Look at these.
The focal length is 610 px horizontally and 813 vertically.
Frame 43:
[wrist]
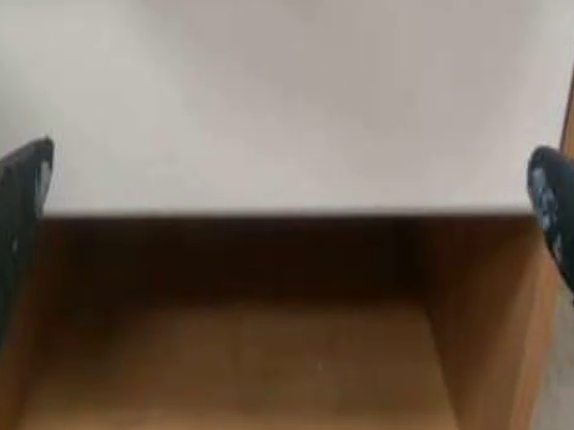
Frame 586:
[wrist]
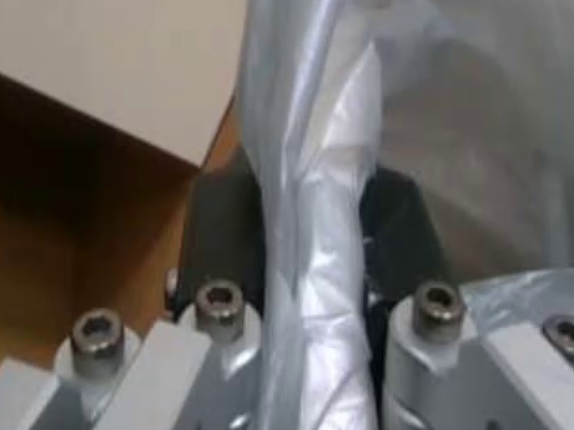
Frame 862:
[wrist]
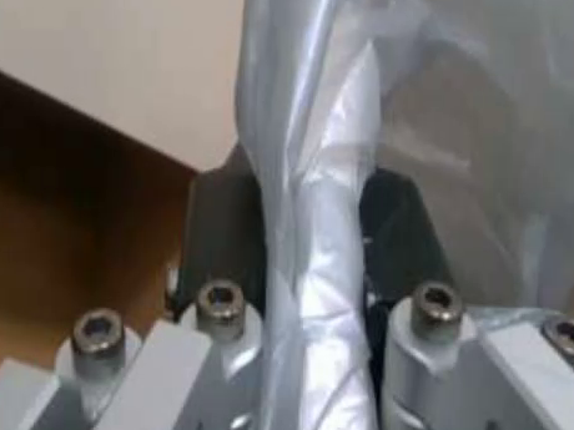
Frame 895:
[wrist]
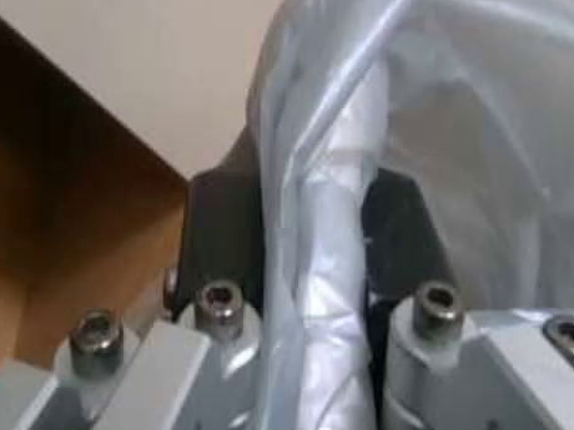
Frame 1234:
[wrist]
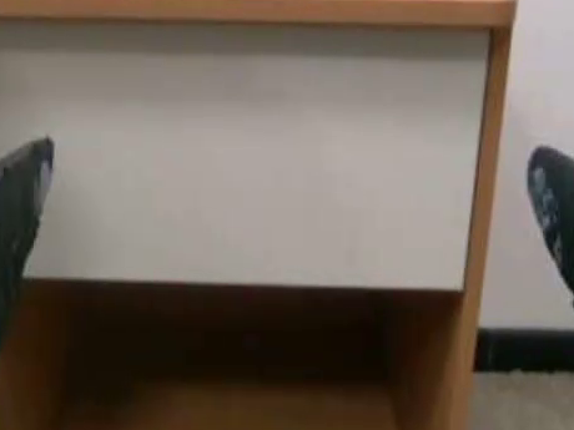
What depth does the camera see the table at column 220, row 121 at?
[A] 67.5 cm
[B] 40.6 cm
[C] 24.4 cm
[B]
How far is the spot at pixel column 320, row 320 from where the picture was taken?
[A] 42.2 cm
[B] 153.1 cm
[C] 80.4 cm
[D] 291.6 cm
[C]
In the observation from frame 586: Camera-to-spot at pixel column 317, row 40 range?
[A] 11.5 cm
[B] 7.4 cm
[A]
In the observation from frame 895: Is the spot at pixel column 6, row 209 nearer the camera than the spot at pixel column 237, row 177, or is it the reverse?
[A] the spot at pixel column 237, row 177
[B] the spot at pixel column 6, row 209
[A]
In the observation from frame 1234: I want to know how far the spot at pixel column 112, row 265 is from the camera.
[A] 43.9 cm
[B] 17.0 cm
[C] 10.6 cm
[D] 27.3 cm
[A]
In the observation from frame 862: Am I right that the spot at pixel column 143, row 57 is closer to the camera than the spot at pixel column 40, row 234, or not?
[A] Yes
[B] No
[A]
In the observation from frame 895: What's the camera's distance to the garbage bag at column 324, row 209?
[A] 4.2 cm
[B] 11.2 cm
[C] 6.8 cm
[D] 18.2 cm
[B]
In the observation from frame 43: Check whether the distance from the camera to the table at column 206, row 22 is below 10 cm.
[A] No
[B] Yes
[A]
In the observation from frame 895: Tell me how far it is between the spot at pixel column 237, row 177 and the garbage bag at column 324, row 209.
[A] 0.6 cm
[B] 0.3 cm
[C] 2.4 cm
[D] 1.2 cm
[C]
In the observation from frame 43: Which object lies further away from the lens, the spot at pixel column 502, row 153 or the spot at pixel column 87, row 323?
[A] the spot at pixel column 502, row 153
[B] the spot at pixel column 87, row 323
[B]
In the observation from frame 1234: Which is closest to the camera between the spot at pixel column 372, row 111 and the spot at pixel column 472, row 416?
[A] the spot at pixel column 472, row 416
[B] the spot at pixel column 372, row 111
[B]
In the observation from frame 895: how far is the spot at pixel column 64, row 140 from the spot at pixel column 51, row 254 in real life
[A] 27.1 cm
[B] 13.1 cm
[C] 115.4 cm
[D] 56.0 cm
[B]
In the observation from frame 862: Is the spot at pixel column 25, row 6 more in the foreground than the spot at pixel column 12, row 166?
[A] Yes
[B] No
[A]
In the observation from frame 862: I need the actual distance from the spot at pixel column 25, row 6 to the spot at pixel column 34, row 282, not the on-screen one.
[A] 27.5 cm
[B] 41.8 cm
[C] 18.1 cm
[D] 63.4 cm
[A]
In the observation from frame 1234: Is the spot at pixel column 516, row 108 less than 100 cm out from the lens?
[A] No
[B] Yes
[B]
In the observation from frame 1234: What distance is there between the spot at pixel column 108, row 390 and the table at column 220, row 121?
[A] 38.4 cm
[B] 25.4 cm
[A]
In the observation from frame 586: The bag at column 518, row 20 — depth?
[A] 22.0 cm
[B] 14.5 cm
[B]
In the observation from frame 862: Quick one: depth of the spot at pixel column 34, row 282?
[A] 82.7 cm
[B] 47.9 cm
[B]
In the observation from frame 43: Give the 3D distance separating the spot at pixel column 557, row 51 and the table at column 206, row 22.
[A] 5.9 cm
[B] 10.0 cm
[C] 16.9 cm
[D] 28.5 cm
[C]
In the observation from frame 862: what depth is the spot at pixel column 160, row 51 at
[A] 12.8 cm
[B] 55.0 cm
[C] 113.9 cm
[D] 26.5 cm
[D]
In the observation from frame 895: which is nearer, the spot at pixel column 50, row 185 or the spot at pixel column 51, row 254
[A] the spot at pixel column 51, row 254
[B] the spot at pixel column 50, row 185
[A]
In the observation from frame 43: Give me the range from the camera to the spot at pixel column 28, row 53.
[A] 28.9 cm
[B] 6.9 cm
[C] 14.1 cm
[A]
